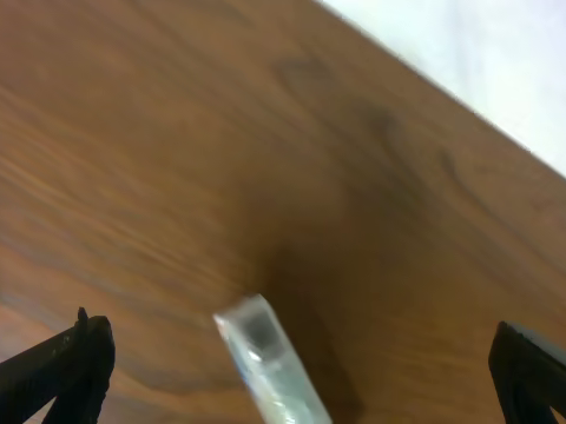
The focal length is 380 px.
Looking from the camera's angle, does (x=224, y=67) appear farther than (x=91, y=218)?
Yes

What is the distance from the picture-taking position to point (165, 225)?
0.249 meters

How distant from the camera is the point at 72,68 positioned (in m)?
0.258

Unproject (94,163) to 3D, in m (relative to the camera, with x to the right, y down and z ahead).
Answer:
(-0.118, -0.031, 0.246)

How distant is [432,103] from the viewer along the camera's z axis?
358 millimetres

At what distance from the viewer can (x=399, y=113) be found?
0.340m

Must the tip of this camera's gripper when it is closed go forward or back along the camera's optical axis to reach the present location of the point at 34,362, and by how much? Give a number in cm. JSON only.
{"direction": "back", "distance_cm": 2.3}

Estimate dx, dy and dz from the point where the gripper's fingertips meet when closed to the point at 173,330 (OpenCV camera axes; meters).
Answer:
(-0.070, 0.037, 0.139)

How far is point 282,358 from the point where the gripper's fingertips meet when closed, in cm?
11.3

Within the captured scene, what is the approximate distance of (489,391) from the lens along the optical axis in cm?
29.2

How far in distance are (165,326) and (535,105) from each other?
351 mm

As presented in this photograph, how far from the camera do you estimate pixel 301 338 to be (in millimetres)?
257

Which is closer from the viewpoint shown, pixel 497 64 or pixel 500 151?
pixel 497 64

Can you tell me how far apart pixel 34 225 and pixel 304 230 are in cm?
16.8

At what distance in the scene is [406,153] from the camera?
1.086 ft

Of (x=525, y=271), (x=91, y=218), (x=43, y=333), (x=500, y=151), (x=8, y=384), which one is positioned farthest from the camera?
(x=500, y=151)

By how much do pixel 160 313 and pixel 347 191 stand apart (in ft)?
0.528

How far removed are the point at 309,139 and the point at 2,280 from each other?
0.710ft

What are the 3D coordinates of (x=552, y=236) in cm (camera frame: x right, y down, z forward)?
(26.7, 2.4, 36.4)

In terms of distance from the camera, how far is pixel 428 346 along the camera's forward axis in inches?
11.23

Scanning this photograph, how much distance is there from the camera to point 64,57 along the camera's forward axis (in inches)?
10.16

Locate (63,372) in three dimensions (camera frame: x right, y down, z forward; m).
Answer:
(-0.044, 0.032, 0.079)

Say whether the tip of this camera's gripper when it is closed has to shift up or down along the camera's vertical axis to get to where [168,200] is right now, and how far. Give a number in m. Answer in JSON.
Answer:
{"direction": "up", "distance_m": 0.042}

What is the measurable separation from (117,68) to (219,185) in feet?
0.351

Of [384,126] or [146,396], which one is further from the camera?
[384,126]

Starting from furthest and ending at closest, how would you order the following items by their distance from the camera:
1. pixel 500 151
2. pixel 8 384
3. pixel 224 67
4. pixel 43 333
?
pixel 500 151
pixel 224 67
pixel 43 333
pixel 8 384

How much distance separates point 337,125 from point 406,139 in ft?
0.222
